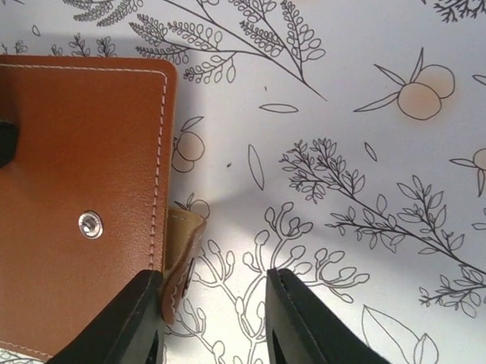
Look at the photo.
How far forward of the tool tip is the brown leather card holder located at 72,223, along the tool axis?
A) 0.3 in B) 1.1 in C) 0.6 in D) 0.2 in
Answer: B) 1.1 in
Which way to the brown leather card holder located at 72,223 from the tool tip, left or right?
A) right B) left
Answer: B) left
